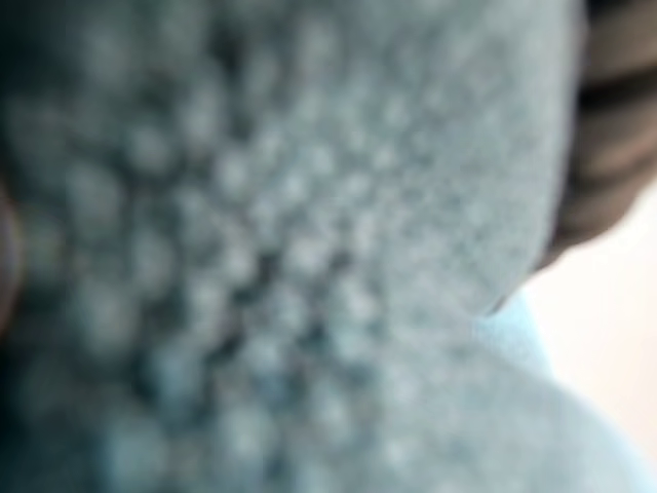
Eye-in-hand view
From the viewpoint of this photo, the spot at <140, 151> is 30 mm away.
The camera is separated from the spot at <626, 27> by 46 mm.
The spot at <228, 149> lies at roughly 32 mm from the camera.
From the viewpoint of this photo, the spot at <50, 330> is 29 mm away.
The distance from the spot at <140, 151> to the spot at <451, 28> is 36 mm.
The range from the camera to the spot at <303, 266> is 37 mm.
